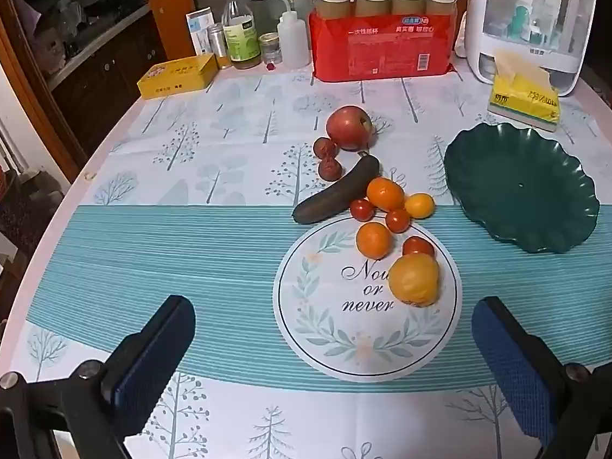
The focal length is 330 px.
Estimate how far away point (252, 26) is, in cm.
65.9
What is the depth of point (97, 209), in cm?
45.9
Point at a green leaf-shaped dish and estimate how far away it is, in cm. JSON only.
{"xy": [514, 181], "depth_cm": 42.0}
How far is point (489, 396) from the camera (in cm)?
25.4
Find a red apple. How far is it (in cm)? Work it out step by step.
Location: (348, 127)
Edges: (329, 117), (370, 138)
Apparent size = √((370 - 329)² + (138 - 117)²) = 46 px
Actual size ≈ 6.7 cm
Distance from the camera = focal length × actual size / apparent size = 330 × 6.7 / 46 = 48.1 cm
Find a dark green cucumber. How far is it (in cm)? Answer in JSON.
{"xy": [336, 198], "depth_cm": 39.9}
